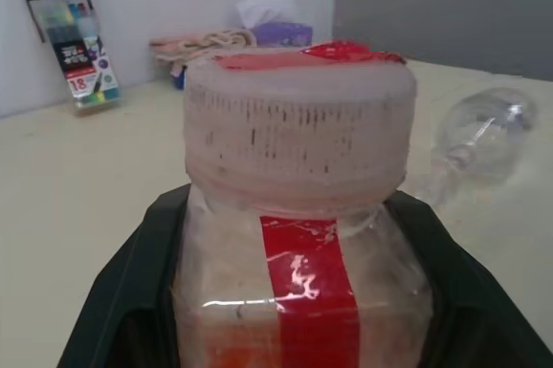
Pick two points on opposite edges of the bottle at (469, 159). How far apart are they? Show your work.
Real size ≈ 10.1 cm
Edges: (446, 200), (510, 89)
Size in pixels = sqrt((510 - 446)^2 + (200 - 89)^2) = 128 px
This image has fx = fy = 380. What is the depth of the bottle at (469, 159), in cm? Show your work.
Distance from the camera = focal length * real size / size in pixels = 380 * 10.1 / 128 = 30.0 cm
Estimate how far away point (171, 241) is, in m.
0.069
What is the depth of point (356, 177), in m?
0.061
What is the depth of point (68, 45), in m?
0.487
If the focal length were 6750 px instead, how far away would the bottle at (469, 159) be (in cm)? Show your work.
Distance from the camera = focal length * real size / size in pixels = 6750 * 10.1 / 128 = 532.6 cm
